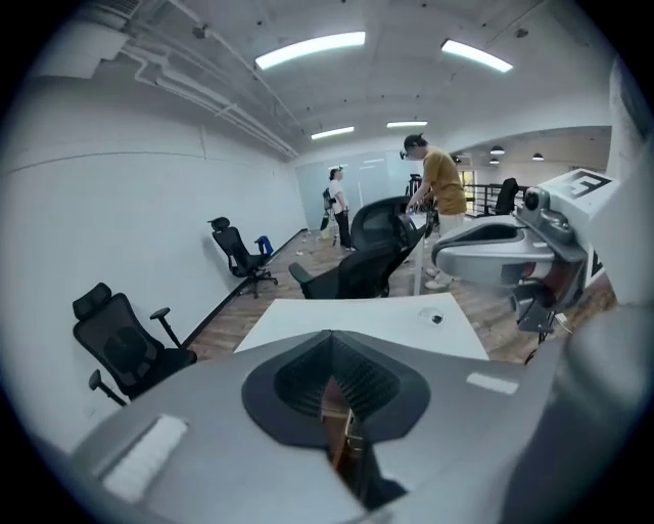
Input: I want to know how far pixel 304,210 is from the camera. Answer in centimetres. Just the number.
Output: 1238.9
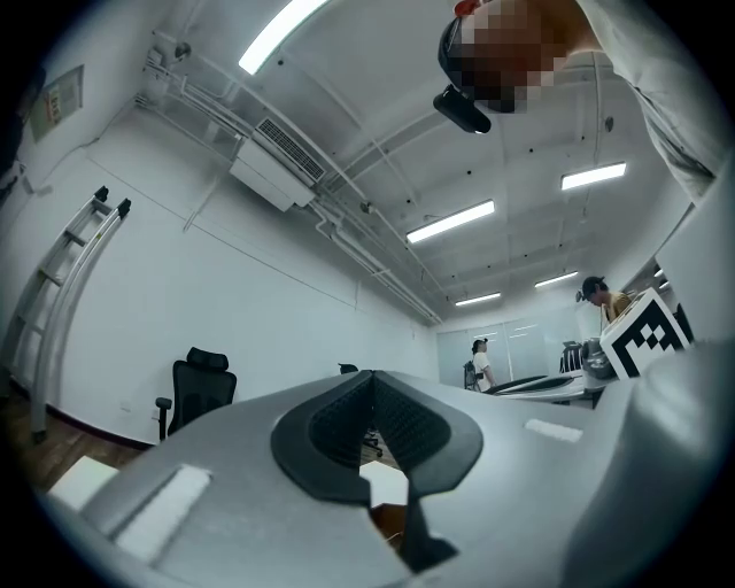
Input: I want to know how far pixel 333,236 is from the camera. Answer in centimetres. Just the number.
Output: 504.0
